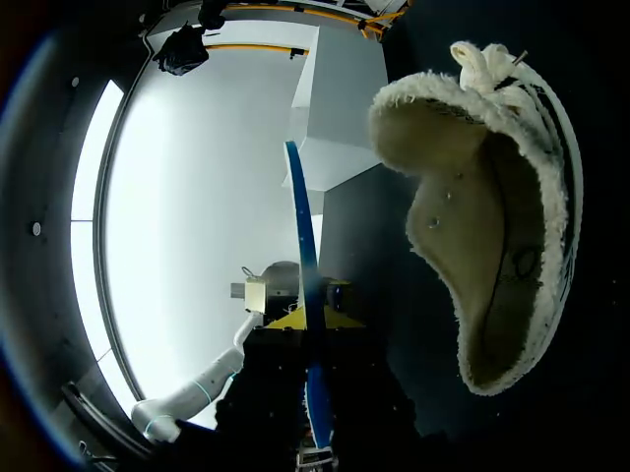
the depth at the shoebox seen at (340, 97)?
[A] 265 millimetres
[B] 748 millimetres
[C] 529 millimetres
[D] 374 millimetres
[A]
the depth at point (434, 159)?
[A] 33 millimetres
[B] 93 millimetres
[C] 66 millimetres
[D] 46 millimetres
[B]
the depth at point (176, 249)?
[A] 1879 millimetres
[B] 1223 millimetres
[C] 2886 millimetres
[B]
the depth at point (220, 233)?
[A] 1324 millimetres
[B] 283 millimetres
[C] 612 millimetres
[A]
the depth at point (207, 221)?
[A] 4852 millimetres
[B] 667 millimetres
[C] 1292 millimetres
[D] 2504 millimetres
[C]
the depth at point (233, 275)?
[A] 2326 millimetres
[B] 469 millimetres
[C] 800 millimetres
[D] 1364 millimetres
[D]
